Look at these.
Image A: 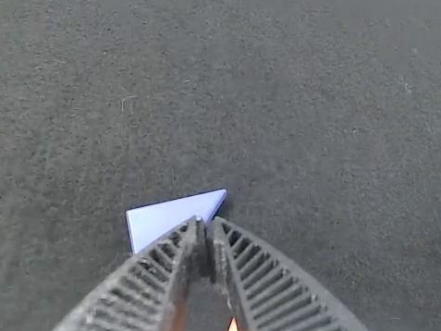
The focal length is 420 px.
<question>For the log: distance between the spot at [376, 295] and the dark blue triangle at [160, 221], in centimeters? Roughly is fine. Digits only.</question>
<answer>10</answer>
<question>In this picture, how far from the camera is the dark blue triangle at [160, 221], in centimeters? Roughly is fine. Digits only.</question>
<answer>19</answer>
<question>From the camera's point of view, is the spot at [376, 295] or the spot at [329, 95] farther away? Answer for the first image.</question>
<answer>spot at [329, 95]</answer>
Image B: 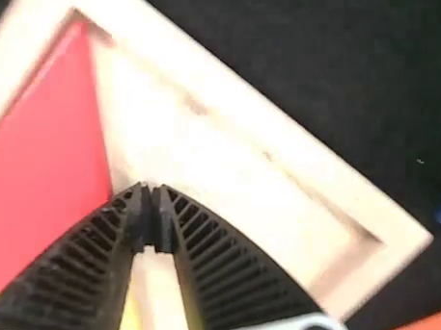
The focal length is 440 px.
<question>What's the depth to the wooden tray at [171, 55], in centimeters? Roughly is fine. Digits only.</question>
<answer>11</answer>
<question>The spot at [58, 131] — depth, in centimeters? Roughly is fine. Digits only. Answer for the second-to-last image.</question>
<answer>22</answer>
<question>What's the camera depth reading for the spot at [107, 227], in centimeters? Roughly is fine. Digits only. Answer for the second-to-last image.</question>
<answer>20</answer>
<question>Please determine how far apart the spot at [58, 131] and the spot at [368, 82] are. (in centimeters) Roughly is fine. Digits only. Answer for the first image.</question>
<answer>17</answer>
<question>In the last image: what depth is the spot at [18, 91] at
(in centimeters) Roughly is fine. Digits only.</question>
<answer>10</answer>
